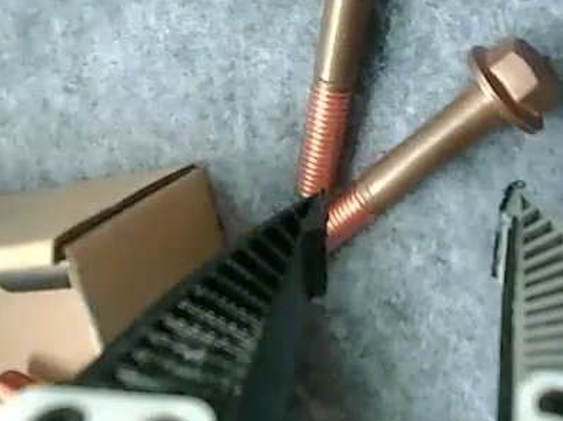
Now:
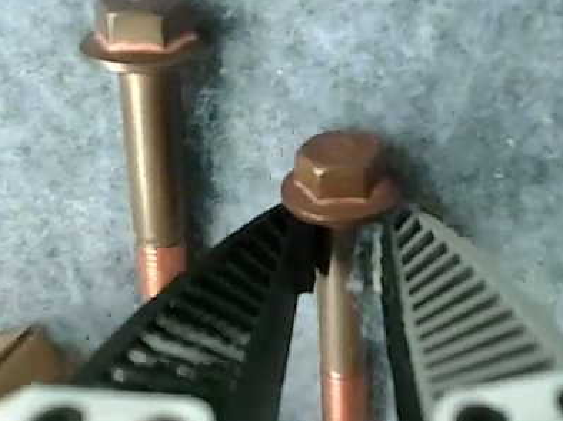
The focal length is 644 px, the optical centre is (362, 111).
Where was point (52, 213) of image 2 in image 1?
[239, 58]
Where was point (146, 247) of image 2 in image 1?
[321, 88]
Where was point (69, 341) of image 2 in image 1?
[223, 185]
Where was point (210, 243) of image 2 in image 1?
[367, 107]
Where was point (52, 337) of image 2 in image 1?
[209, 177]
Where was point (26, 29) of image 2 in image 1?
out of view
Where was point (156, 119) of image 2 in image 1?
out of view
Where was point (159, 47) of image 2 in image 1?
out of view
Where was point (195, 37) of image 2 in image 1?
out of view
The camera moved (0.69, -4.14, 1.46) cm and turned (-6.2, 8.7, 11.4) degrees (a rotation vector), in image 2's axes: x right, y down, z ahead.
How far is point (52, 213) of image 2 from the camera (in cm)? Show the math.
Match in image 1: (239, 58)
Lens distortion: small
Corrected for the turn = (239, 58) rotated by (6.2, -8.7, -11.4) degrees = (116, 20)
Parallax in y = 20 - 213 = -193 px
Pixels from centre = 20 - 111 = -91 px
Depth = (focal length * move down - pixels from centre * move ahead) / parallax = (644 * (-4.14) - (-91) * 1.46) / (-193) = (-2666.16 - (-132.86)) / (-193) = -2533.3 / (-193) = 13.1 cm
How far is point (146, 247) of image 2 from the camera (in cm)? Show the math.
Match in image 1: (321, 88)
Lens distortion: small
Corrected for the turn = (321, 88) rotated by (6.2, -8.7, -11.4) degrees = (210, 36)
Parallax in y = 36 - 247 = -211 px
Pixels from centre = 36 - 111 = -75 px
Depth = (focal length * move down - pixels from centre * move ahead) / parallax = (644 * (-4.14) - (-75) * 1.46) / (-211) = (-2666.16 - (-109.5)) / (-211) = -2556.66 / (-211) = 12.1 cm
